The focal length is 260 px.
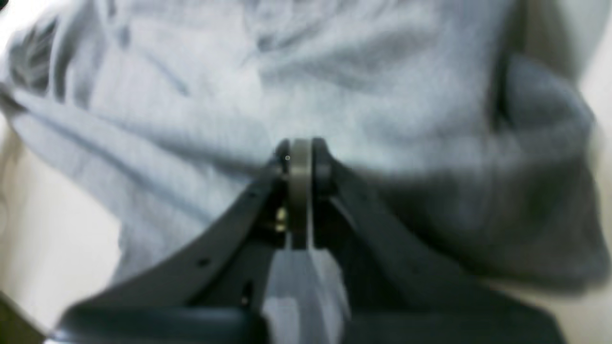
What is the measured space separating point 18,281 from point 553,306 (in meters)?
0.437

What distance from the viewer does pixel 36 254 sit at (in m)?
0.250

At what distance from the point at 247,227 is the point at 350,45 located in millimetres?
157

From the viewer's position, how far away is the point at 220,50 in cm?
22.6

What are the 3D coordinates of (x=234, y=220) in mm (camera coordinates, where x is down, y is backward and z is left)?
(13, -74, 20)

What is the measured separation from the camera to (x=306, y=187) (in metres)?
0.092

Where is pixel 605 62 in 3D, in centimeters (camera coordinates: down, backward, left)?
(-6.5, -15.0, -17.6)

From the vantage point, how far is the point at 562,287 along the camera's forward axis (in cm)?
14.0

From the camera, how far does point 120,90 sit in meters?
0.246

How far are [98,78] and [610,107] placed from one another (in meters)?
0.401

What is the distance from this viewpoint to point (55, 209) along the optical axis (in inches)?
9.88

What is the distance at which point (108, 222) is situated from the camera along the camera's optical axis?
232mm

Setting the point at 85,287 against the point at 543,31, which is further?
the point at 85,287

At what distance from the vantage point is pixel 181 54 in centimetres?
23.5

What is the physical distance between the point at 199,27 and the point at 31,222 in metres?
0.255

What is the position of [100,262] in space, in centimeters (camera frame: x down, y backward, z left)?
(7.9, -22.8, 18.2)

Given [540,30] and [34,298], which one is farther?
[34,298]

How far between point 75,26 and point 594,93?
441 millimetres

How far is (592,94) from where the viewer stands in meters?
0.150

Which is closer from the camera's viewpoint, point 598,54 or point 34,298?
point 598,54

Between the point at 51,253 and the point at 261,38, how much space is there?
0.279 m
